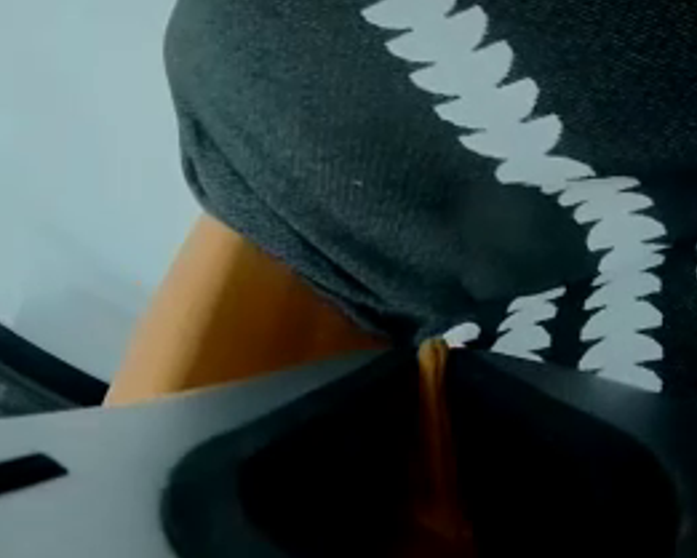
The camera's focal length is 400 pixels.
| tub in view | False. |
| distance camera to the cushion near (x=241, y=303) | 12 inches. |
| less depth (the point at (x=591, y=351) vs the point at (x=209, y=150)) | The point at (x=591, y=351). |
